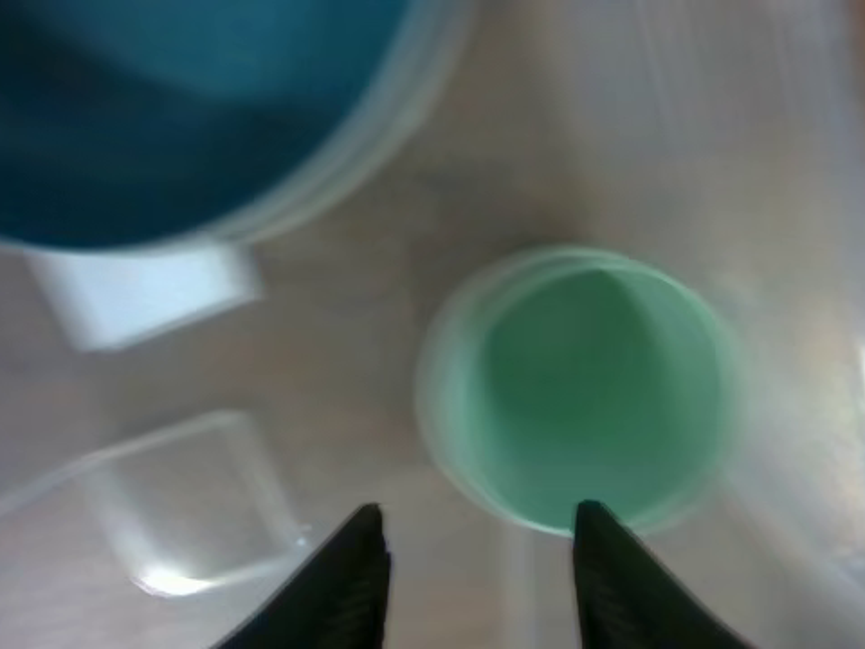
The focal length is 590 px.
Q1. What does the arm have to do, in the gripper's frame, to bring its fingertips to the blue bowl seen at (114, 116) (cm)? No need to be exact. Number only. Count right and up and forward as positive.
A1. [-12, 5, 13]

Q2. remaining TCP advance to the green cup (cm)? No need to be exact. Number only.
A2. 14

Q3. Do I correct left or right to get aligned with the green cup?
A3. right

